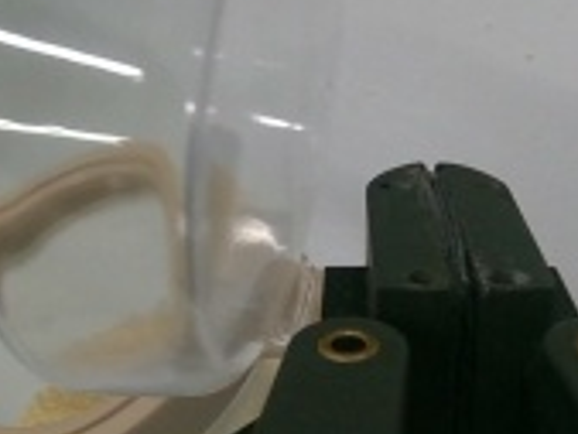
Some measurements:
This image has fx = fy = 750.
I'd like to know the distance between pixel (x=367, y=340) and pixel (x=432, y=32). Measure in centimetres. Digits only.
26.6
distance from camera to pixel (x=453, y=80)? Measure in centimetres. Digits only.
29.3
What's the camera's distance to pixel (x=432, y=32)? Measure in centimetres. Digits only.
31.6
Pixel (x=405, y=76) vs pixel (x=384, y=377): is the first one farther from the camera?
yep
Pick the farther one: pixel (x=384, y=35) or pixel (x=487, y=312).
pixel (x=384, y=35)
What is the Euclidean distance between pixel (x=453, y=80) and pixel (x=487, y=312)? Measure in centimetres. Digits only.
23.1
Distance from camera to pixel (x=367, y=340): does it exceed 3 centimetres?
yep
